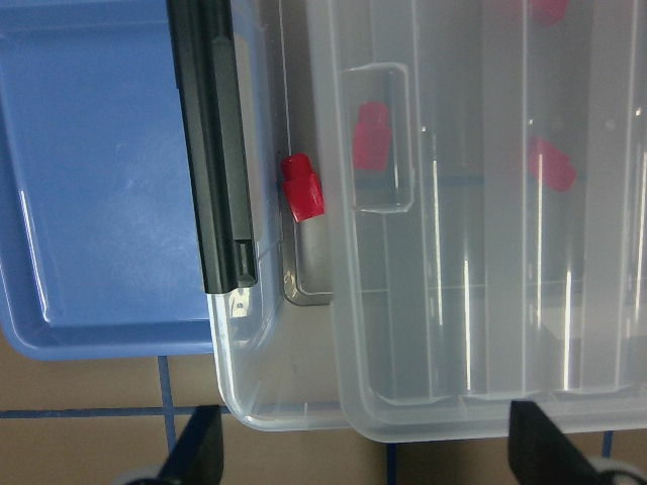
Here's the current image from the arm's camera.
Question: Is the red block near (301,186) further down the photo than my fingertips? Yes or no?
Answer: No.

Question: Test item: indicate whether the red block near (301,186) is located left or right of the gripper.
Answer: Horizontally, the red block near (301,186) is offset from the gripper to the left.

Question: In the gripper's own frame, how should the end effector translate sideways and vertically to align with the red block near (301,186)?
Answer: In gripper coordinates, pointing the fingers straight at the red block near (301,186) calls for a shift of 1.4 inches left and 3.1 inches up.

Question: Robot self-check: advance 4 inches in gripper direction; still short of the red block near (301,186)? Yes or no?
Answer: Yes

